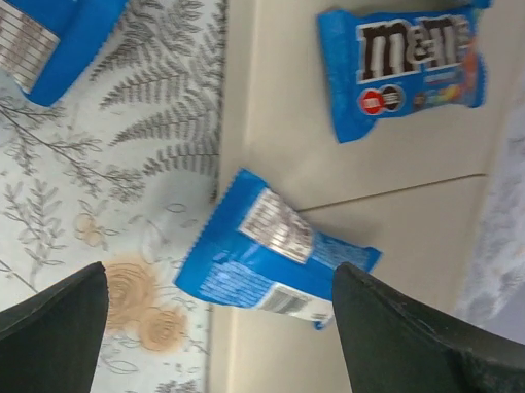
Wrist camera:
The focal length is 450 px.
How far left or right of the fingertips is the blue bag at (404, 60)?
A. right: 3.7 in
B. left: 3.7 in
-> A
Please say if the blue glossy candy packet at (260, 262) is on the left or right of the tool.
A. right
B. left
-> A
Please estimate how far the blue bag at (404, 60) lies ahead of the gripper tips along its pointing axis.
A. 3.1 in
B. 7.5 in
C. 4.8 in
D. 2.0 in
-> C
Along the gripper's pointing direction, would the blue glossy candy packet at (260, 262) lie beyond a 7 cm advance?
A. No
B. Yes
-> A
